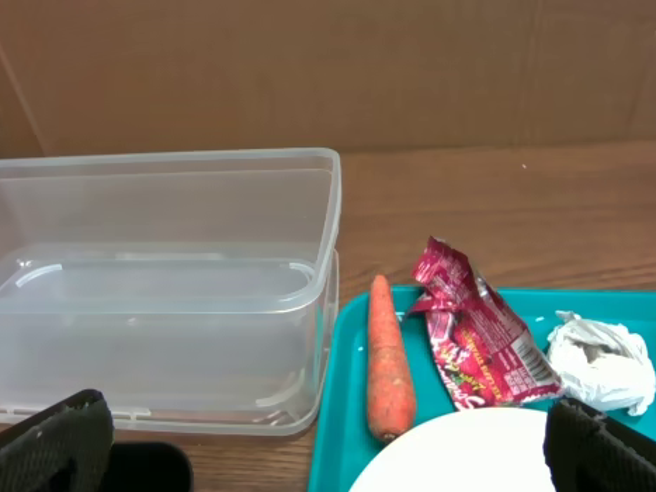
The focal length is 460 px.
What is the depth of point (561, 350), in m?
0.27
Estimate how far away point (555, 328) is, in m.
0.30
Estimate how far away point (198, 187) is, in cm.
38.0
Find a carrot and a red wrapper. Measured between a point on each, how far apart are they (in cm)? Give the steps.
Carrot: at (389, 381), depth: about 26.2 cm
Red wrapper: at (495, 371), depth: about 27.6 cm
Difference in the image plane: about 6.6 cm
Depth difference = 27.6 - 26.2 = 1.4 cm
Distance = sqrt(difference in the image plane^2 + depth difference^2) = sqrt(6.6^2 + 1.4^2) = 6.7 cm
